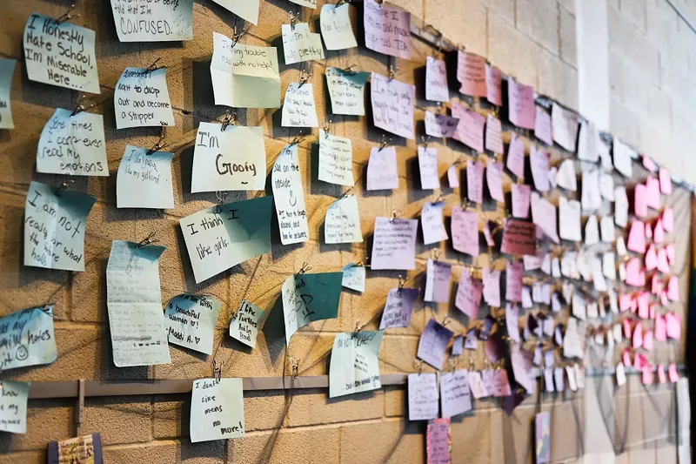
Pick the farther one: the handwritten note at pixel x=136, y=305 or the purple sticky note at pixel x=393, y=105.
The purple sticky note.
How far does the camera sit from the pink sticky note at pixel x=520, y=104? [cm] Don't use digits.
One hundred eighty-four centimetres.
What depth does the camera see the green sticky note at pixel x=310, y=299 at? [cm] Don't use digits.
One hundred thirty-nine centimetres.
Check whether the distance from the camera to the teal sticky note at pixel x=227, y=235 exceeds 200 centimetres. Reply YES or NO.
NO.
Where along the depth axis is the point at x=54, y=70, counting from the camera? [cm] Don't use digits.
One hundred seventeen centimetres.
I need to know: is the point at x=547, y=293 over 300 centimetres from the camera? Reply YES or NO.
NO.
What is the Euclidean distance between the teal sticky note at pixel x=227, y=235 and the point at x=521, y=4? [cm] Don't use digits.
Eighty-three centimetres.
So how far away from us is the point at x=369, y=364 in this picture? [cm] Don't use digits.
One hundred forty-nine centimetres.
